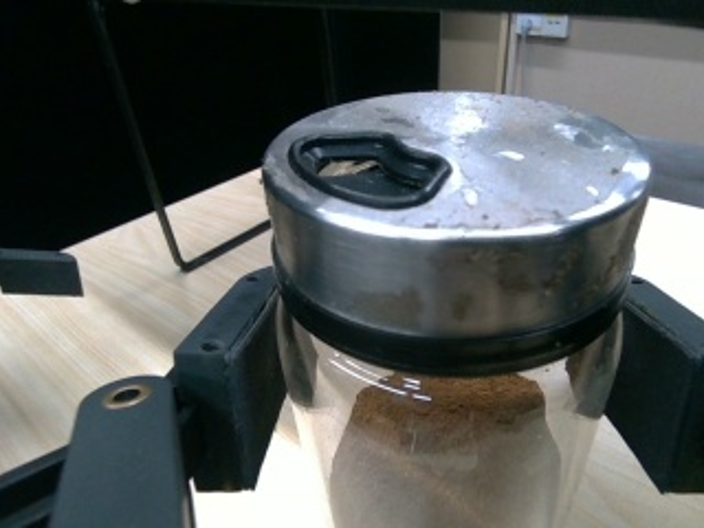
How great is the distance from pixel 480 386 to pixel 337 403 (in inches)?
0.78

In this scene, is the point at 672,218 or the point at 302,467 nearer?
the point at 302,467

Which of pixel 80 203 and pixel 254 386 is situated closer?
pixel 254 386

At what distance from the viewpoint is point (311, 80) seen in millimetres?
1303

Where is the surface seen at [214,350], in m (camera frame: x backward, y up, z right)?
(-0.068, -0.012, -0.019)

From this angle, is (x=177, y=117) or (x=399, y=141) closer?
(x=399, y=141)

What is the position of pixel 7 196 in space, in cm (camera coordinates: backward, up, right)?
(-114.1, 15.1, -76.9)

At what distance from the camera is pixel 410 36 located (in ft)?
4.49

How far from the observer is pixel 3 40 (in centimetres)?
101.3

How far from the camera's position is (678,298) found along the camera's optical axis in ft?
1.09

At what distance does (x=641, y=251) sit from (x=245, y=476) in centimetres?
41.0

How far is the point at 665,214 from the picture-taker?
43.4 cm

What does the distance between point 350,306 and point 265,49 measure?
1313 millimetres

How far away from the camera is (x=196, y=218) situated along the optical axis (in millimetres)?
493

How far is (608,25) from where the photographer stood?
136.8 centimetres

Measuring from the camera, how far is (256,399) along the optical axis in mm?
75

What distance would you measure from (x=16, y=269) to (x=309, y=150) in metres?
0.26

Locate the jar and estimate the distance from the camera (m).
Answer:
[447,254], 0.044 m
